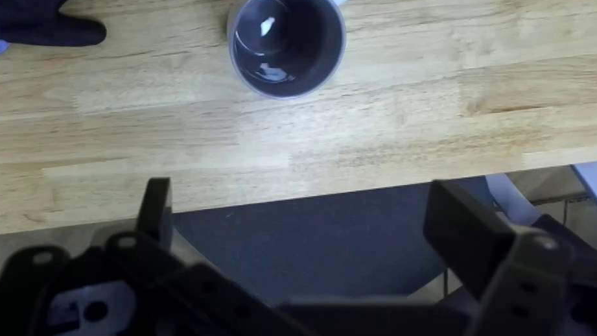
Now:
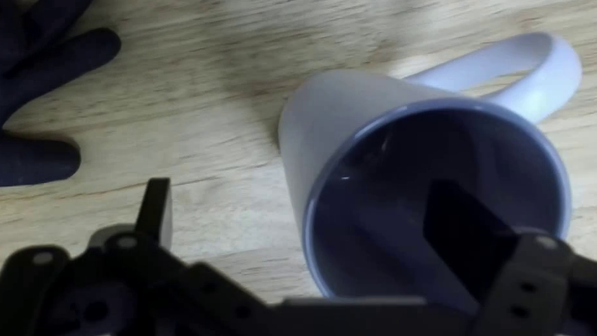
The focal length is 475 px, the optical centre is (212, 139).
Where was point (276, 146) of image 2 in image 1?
[225, 34]
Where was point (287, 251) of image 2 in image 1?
[229, 102]
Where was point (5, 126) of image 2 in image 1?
[60, 10]
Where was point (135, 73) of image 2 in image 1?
out of view
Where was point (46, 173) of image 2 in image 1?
[85, 39]
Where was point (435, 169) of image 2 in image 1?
[307, 41]
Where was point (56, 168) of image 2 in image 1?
[91, 36]
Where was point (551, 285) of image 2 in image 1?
on the gripper
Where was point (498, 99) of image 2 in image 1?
out of view
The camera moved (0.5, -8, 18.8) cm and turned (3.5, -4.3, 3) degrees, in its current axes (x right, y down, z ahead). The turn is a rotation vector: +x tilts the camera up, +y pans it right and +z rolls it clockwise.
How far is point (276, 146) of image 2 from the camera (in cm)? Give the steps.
Same point in image 1: (225, 34)
Lens distortion: small
Without the rotation = (225, 34) rotated by (-3.5, 4.3, -3) degrees = (256, 62)
Parallax in y = 62 − 146 = -84 px
Pixels from centre = 62 − 139 = -77 px
Depth = (focal length × move down − pixels from centre × move ahead) / parallax = (475 × (-8) − (-77) × 18.8) / (-84) = (-3800 − (-1447.6)) / (-84) = -2352.4 / (-84) = 28.0 cm
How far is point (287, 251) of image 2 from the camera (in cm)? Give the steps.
Same point in image 1: (229, 102)
Lens distortion: small
Without the rotation = (229, 102) rotated by (-3.5, 4.3, -3) degrees = (264, 129)
Parallax in y = 129 − 251 = -122 px
Pixels from centre = 129 − 139 = -10 px
Depth = (focal length × move down − pixels from centre × move ahead) / parallax = (475 × (-8) − (-10) × 18.8) / (-122) = (-3800 − (-188)) / (-122) = -3612 / (-122) = 29.6 cm
